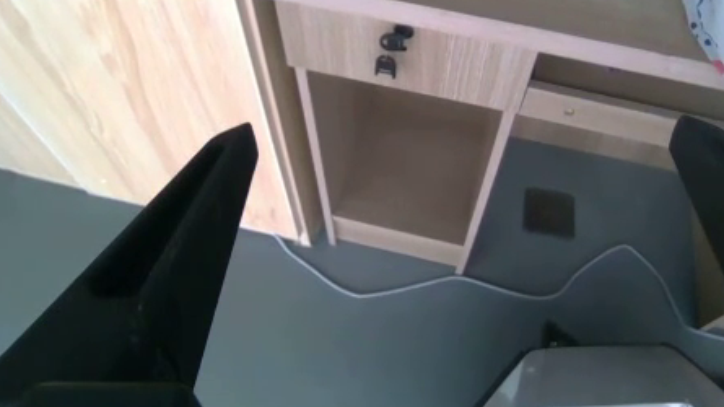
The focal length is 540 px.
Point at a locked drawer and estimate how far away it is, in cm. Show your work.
Pixel: (449, 67)
Edge pixels: (282, 32), (526, 82)
Size in the image = sqrt((526 - 282)^2 + (82 - 32)^2) = 249 px
Physical size ≈ 27.5 cm
Depth = focal length * physical size / size in the image = 540 * 27.5 / 249 = 59.6 cm
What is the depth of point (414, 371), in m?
0.98
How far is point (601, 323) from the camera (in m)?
1.05
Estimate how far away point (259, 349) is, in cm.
99.0
